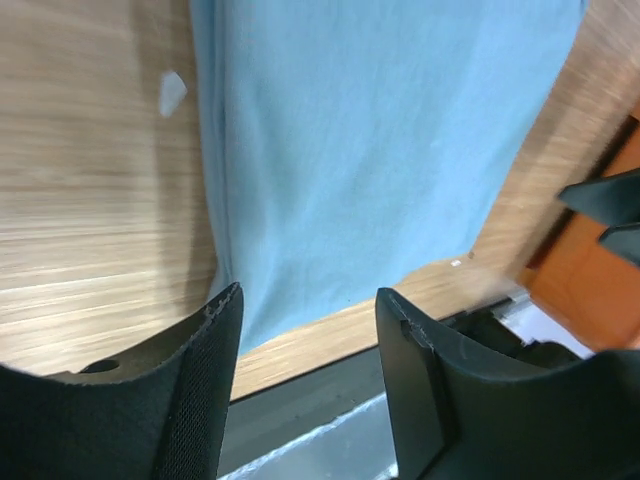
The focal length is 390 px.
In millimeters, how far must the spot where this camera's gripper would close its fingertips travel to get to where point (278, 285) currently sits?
52

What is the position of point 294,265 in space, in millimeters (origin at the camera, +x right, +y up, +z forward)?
(-13, -12, 199)

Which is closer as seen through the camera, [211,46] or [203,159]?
[211,46]

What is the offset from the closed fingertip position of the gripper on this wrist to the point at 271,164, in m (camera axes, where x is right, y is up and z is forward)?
(-0.016, 0.049, 0.005)

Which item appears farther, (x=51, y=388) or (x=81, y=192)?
(x=81, y=192)

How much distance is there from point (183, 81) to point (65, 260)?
8.6 cm

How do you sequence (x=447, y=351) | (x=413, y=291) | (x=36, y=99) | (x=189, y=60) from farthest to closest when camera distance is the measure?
(x=413, y=291) → (x=189, y=60) → (x=36, y=99) → (x=447, y=351)

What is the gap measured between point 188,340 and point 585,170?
0.571m

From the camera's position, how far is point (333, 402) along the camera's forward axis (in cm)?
41.5

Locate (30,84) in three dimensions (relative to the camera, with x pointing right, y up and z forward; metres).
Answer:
(-0.089, 0.049, 0.119)

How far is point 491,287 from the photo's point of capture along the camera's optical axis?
0.546 m

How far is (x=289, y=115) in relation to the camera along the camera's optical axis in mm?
145

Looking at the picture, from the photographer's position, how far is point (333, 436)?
1.569ft

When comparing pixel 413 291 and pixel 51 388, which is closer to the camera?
pixel 51 388

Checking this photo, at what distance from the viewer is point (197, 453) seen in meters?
0.085

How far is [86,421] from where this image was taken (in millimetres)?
49

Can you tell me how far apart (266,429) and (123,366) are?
31.7 cm

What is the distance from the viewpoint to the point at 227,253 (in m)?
0.175

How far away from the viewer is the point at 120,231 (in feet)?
0.540

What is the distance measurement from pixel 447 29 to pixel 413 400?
14.8 cm

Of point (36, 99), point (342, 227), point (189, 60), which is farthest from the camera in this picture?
point (342, 227)

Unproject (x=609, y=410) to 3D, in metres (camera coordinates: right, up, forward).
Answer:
(0.027, -0.016, 0.036)

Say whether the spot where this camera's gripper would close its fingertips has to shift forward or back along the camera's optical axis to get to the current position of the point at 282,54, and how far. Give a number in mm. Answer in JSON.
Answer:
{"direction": "back", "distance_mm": 20}

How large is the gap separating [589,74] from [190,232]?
0.380 metres

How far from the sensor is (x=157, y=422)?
0.207 ft

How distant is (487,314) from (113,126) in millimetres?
551

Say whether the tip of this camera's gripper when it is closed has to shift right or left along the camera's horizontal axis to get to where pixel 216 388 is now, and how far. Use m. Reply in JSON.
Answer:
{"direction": "left", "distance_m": 0.024}
